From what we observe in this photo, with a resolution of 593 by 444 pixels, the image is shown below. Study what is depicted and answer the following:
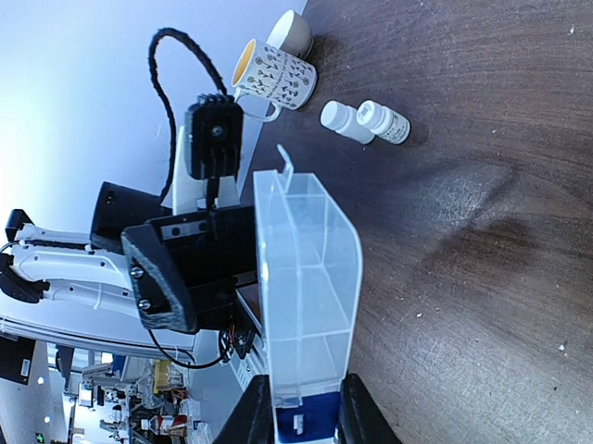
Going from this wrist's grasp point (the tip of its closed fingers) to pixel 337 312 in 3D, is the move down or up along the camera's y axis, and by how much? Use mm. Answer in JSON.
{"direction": "up", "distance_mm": 32}

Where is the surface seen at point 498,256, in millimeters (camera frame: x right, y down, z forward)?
(140, 26, 193)

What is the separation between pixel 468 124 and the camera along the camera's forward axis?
23.3cm

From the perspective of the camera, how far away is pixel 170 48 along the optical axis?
22.76 inches

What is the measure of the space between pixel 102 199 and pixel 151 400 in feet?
3.230

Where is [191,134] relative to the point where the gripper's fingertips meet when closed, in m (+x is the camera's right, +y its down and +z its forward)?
(-0.068, -0.106, 0.086)

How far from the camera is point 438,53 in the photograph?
27.1 centimetres

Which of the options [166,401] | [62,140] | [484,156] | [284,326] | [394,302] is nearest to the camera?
[284,326]

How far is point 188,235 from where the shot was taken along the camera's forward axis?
0.679 ft

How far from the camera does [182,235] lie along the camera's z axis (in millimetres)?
205

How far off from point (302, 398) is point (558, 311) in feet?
0.570

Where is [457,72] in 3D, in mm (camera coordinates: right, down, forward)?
(147, -139, 249)

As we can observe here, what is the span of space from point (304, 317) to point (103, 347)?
32.21 inches

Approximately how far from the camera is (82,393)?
3.060 m

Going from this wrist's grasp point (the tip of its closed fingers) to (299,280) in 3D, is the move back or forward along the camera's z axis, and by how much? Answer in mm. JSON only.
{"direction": "back", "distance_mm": 23}

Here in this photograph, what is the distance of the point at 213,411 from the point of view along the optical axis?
22.71 inches

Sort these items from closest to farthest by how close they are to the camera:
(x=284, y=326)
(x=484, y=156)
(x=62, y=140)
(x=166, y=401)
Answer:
1. (x=284, y=326)
2. (x=484, y=156)
3. (x=62, y=140)
4. (x=166, y=401)

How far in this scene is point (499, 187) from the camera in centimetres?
20.1

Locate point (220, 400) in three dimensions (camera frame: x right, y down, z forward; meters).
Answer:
(-0.162, 0.367, 0.550)

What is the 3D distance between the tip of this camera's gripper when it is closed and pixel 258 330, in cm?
40.7

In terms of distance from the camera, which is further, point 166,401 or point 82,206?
point 166,401

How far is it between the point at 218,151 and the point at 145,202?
0.114 metres

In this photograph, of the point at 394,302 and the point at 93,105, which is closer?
the point at 394,302

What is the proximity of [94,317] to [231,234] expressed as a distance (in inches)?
26.14

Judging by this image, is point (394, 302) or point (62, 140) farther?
point (62, 140)

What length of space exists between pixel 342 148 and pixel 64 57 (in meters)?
0.615

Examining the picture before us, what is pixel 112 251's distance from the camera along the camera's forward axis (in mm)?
248
